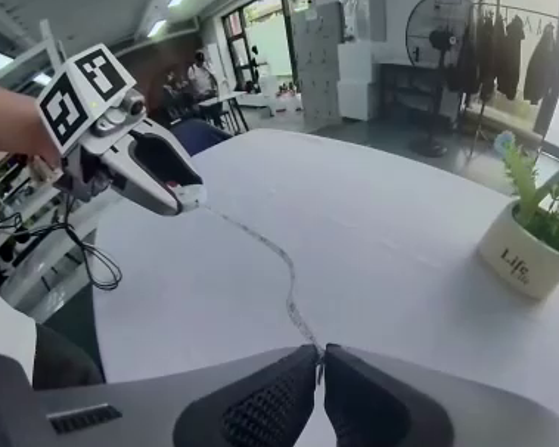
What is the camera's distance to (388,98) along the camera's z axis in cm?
261.6

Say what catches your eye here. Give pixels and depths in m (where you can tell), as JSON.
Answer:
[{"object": "thin pale tape", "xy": [276, 248], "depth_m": 0.348}, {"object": "leafy potted plant", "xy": [537, 242]}]

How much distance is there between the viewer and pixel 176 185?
0.292m

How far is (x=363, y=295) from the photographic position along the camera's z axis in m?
0.252

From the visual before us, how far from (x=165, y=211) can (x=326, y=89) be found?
359.3 cm

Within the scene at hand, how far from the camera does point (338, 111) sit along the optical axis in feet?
10.286

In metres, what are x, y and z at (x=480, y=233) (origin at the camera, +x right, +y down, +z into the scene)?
(0.314, 0.013, 0.263)

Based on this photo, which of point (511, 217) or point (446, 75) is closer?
point (511, 217)

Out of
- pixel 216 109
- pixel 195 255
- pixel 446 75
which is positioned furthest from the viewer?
pixel 216 109

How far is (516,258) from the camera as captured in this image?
17.1 cm

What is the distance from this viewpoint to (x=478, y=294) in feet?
0.661

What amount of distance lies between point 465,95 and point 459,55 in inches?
20.64

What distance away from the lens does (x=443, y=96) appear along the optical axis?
6.803ft

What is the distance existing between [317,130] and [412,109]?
4.528ft

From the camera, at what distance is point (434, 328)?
0.641 ft

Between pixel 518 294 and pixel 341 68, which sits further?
pixel 341 68

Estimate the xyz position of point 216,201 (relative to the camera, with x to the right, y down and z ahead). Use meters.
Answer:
(-0.142, -0.050, 0.499)

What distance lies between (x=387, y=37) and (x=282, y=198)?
10.961 ft
